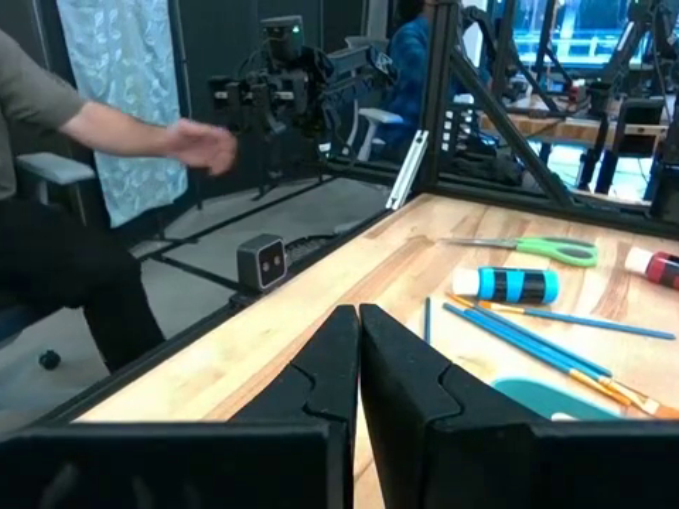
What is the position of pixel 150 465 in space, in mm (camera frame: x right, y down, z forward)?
(-15, 16, 35)

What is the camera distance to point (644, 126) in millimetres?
508

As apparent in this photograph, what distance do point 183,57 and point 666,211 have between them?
93.80 inches

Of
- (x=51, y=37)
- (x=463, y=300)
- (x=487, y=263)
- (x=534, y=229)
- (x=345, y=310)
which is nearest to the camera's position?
(x=345, y=310)

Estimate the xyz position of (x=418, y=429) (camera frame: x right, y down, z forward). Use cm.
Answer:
(1.1, 2.4, 6.3)

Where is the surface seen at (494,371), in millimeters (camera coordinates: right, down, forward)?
(125, 94, 377)

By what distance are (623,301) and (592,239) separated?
0.172m

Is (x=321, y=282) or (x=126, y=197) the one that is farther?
(x=126, y=197)

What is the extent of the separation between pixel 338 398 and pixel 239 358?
33.3 centimetres

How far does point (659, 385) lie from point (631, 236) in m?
0.343

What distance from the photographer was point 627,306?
47.6 cm

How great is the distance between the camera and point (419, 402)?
64 millimetres

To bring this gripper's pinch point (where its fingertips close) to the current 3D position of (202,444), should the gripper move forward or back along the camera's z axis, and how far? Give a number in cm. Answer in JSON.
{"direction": "back", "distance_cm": 7.5}

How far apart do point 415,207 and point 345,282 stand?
0.277 metres

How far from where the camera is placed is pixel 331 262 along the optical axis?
549mm

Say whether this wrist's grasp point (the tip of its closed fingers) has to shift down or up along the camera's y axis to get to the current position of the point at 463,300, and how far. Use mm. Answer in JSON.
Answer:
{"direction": "down", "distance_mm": 29}

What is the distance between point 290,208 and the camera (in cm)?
305.4

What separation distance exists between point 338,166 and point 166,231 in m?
1.976

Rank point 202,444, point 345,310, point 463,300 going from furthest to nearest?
point 463,300 > point 345,310 > point 202,444

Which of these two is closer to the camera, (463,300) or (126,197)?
(463,300)

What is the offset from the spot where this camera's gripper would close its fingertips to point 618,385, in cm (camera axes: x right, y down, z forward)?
(20.8, 8.3, 25.1)

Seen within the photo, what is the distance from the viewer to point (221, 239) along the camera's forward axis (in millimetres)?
2550

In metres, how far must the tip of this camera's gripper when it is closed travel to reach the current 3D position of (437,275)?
0.431

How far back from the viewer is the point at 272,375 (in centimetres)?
36.3

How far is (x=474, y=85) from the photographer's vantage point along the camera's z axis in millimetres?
705

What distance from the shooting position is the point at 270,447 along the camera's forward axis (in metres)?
0.035

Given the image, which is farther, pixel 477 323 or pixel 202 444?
pixel 477 323
